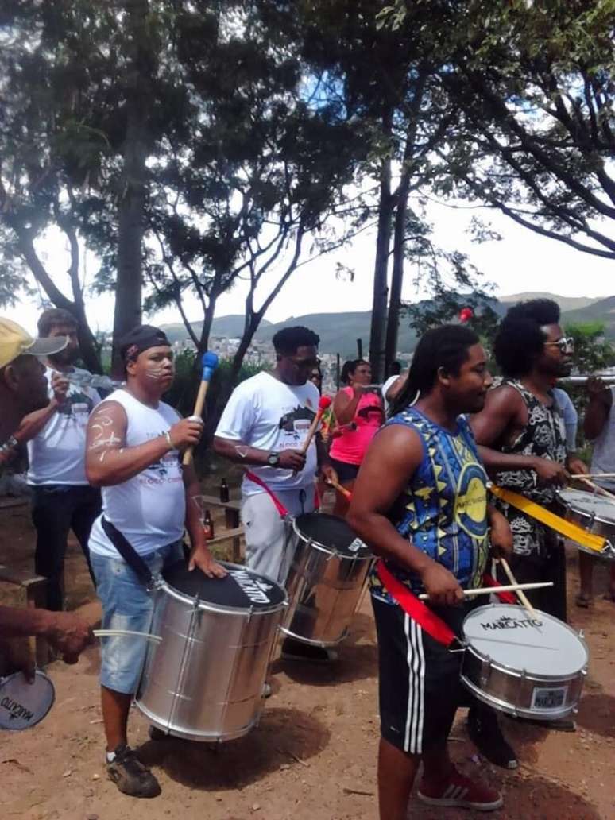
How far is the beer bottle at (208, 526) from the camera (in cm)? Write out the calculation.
Edge pixels: (206, 510), (210, 540)
Physical size: about 23.3 cm
Size in the image = sqrt((210 - 206)^2 + (540 - 510)^2) = 30 px
Focal length: about 740 px
Depth = focal length * physical size / size in the image = 740 * 23.3 / 30 = 574.7 cm
